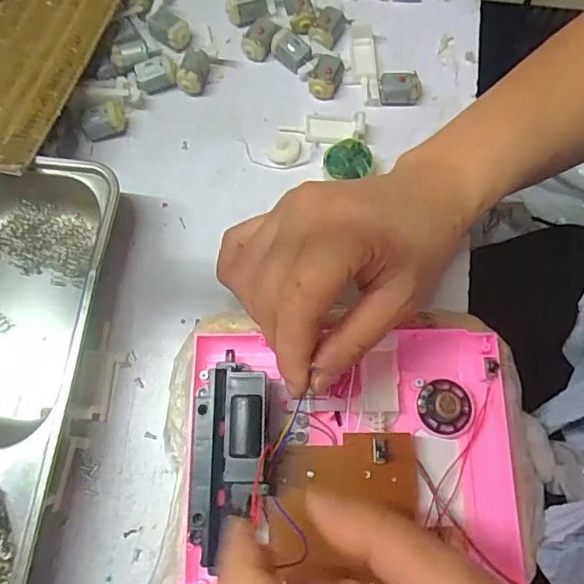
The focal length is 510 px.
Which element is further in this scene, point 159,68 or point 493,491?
point 159,68

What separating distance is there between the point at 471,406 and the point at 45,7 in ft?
1.23

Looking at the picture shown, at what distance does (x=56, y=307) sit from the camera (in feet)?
1.06

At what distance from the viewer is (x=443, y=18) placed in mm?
383

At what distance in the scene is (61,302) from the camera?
1.057 feet

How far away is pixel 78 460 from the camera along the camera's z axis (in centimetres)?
29.5

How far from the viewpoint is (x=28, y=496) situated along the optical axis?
0.849 feet

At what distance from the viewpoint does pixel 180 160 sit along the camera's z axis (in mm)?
353

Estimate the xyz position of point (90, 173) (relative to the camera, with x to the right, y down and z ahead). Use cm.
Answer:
(-12.0, -7.1, 30.4)

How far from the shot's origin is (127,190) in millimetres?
346

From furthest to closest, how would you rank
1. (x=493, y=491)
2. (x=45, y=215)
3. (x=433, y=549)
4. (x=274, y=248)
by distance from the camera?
(x=45, y=215), (x=493, y=491), (x=274, y=248), (x=433, y=549)

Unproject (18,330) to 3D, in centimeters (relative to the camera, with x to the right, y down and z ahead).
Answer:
(-17.1, 2.4, 31.8)

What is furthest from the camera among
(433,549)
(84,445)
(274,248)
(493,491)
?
(84,445)

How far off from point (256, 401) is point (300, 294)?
65 millimetres

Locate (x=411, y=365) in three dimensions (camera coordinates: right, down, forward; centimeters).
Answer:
(6.6, 4.1, 28.2)

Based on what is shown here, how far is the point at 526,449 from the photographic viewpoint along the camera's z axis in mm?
267

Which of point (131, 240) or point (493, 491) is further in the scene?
point (131, 240)

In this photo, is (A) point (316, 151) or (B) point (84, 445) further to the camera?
(A) point (316, 151)

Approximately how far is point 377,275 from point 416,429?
3.91 inches

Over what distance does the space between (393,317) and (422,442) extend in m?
0.09

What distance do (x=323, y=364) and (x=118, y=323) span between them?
0.520ft

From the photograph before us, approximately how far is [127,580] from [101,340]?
136 millimetres

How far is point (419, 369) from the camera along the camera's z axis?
28.1 centimetres
